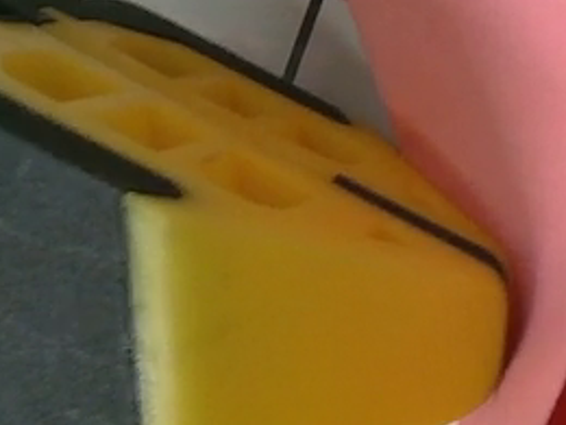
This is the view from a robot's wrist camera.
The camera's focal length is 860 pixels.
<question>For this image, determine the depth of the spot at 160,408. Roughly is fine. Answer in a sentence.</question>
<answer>The spot at 160,408 sits 0.08 metres from the camera.</answer>
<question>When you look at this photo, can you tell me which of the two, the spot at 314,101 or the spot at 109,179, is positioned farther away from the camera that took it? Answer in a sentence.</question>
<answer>Of the two, the spot at 314,101 and the spot at 109,179, the farther is the spot at 314,101.</answer>
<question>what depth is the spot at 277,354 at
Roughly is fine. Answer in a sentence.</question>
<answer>The spot at 277,354 lies at roughly 0.08 metres from the camera.</answer>
